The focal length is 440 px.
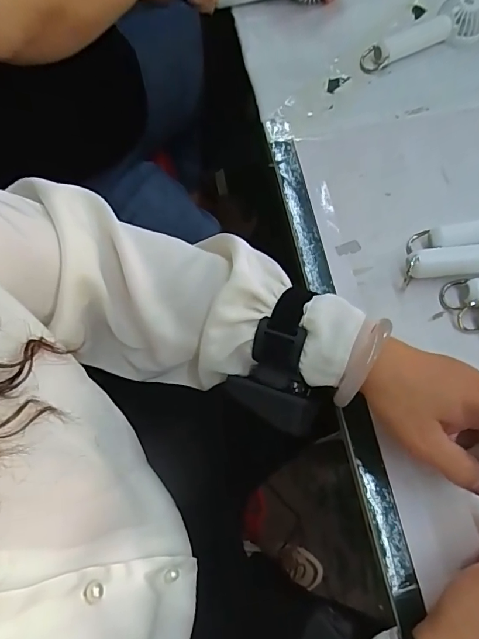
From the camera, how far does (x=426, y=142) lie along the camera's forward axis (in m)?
0.463

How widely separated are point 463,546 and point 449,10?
56.9 centimetres

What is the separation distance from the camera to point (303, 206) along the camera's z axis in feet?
1.427

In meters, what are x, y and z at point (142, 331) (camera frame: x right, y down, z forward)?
(-0.069, 0.010, 0.332)

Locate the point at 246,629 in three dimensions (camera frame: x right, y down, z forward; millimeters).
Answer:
(8, 345, 455)

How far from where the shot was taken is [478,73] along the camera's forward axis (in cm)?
50.1

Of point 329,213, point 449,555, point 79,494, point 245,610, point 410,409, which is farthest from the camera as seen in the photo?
point 245,610

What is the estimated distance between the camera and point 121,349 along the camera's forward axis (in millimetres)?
357

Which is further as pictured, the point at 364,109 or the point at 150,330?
the point at 364,109

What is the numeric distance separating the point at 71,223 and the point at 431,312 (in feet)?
0.960

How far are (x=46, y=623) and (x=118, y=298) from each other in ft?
0.638

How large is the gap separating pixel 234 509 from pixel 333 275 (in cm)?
32.2

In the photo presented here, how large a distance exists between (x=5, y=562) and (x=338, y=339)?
0.211m

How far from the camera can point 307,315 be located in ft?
0.954

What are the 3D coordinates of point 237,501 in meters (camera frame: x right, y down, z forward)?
(-0.001, 0.230, 0.532)

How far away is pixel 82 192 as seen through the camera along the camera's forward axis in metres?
0.317

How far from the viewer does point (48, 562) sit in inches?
8.14

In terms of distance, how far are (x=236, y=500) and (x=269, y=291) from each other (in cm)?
33.6

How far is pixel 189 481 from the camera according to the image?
0.527 metres

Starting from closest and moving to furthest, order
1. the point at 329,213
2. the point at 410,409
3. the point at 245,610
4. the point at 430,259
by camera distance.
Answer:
the point at 410,409
the point at 430,259
the point at 329,213
the point at 245,610

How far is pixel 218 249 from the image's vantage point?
0.345 meters

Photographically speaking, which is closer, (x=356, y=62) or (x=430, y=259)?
(x=430, y=259)

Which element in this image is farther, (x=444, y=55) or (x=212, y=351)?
(x=444, y=55)
